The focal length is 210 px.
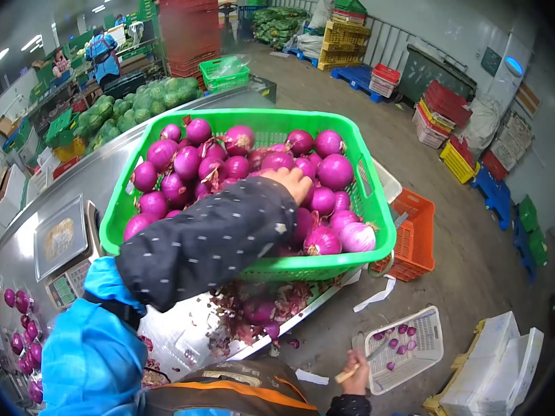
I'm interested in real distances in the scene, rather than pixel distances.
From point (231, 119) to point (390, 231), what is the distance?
19.31 inches

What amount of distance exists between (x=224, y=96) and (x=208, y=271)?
1167 millimetres

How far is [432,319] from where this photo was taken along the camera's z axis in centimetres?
103.8

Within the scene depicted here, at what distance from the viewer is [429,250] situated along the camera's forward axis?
1.31m

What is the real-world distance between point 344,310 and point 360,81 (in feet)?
11.55

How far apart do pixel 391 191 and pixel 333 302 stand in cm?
82.4

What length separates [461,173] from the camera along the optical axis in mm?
2292

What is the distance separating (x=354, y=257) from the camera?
33.2 cm

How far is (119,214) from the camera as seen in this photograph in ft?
1.23

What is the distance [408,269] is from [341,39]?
432.9 centimetres

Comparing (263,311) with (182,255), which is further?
(263,311)

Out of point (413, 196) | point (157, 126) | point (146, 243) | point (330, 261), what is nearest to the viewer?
point (146, 243)

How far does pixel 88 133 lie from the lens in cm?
147.7

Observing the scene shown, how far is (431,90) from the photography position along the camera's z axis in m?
2.02

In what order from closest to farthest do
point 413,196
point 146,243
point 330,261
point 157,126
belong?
point 146,243
point 330,261
point 157,126
point 413,196

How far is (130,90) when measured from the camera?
1.97 meters

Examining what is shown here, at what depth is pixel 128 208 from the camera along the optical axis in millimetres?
413

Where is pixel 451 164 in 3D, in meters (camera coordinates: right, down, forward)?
(2.633, -0.627, 2.370)

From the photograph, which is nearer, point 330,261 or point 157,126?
point 330,261

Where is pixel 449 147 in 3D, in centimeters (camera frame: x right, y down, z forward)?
(256.1, -87.1, 230.0)

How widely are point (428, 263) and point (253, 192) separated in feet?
5.04

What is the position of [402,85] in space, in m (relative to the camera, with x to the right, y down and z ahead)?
(2.250, -2.149, 2.847)

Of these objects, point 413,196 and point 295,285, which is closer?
point 295,285
